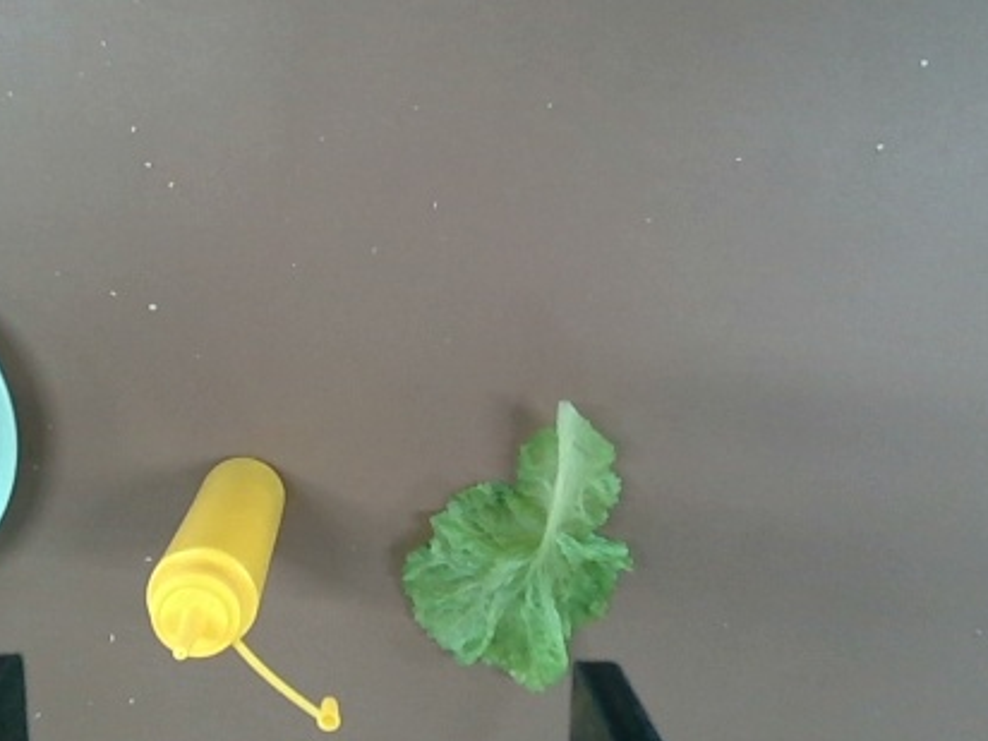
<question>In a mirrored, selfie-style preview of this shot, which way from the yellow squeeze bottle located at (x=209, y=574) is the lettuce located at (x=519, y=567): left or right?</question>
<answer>left</answer>
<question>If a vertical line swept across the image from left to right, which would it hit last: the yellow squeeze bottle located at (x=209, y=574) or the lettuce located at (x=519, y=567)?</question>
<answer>the lettuce</answer>
